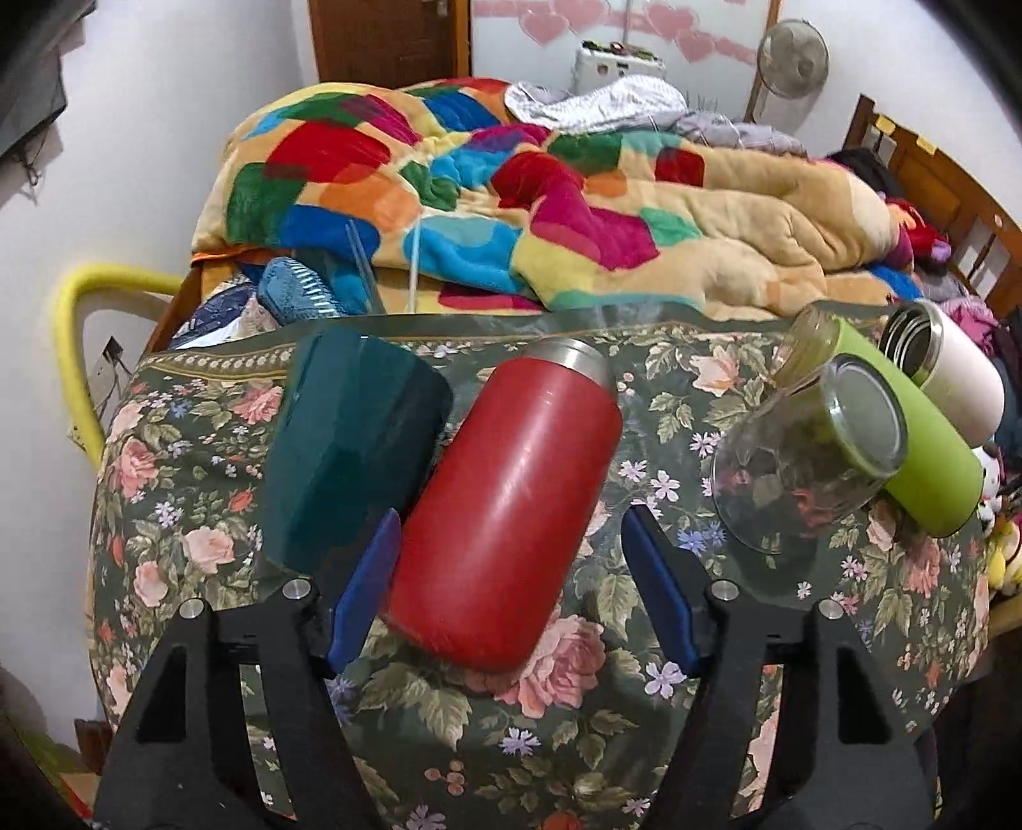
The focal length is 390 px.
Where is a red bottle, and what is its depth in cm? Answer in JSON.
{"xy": [495, 531], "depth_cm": 11.4}
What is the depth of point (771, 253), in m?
0.434
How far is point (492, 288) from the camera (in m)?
0.388
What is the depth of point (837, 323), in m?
0.154
